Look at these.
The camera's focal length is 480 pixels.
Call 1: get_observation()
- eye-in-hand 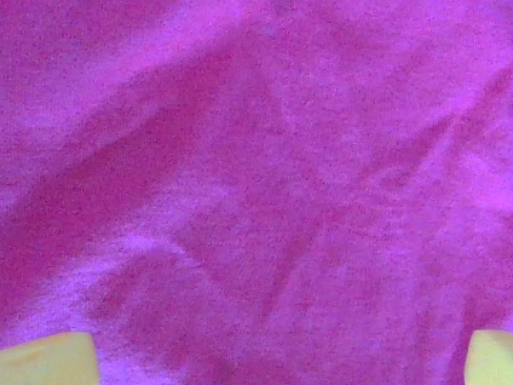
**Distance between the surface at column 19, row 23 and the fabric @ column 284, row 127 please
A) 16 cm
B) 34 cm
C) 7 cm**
C

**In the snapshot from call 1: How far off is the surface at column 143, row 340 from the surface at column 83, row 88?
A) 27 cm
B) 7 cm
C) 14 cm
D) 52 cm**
B

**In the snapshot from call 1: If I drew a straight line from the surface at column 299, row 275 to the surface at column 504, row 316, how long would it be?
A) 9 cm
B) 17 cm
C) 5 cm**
A

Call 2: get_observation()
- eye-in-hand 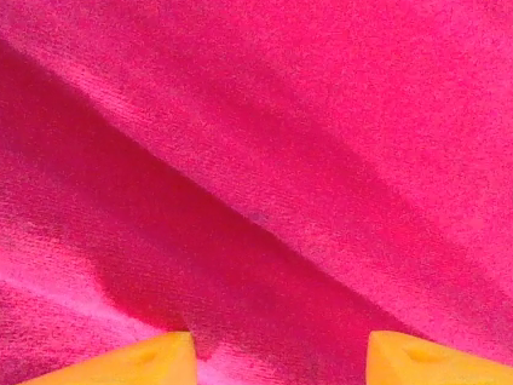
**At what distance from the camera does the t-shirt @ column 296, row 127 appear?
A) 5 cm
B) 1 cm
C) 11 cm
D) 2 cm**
C

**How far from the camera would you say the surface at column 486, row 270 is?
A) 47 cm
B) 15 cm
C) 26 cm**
B

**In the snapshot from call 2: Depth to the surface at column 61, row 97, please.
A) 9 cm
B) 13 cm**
A

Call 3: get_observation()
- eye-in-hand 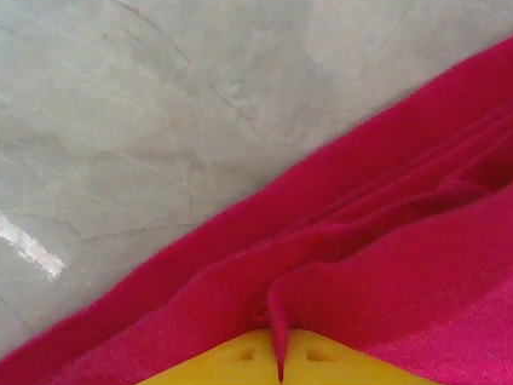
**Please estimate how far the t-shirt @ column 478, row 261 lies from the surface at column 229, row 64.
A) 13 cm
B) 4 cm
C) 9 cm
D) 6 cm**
D

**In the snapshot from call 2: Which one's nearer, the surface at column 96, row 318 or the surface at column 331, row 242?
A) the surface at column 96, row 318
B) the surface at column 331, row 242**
A

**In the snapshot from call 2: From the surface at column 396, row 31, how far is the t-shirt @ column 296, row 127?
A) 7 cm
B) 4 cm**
B

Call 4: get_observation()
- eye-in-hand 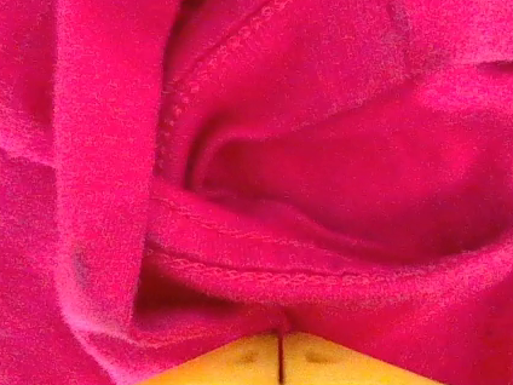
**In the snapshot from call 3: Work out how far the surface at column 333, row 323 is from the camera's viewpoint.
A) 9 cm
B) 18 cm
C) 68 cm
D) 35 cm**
A

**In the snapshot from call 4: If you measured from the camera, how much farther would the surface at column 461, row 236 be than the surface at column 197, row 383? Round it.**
2 cm

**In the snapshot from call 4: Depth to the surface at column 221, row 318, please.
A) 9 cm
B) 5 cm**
A

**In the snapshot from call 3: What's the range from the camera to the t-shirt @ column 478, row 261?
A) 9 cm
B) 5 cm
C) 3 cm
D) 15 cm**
A

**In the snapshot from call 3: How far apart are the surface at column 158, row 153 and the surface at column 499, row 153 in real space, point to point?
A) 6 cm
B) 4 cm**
A

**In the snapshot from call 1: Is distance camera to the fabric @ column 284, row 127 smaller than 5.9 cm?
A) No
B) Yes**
A

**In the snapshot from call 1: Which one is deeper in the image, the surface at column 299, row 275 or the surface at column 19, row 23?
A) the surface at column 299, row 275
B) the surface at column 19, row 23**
A

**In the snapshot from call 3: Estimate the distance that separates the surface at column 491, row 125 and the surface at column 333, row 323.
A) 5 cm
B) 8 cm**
A

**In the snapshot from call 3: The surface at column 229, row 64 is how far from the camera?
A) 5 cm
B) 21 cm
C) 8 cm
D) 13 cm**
C

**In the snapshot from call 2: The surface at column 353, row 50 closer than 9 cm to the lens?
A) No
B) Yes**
A

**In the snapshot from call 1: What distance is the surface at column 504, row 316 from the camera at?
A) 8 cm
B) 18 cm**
B

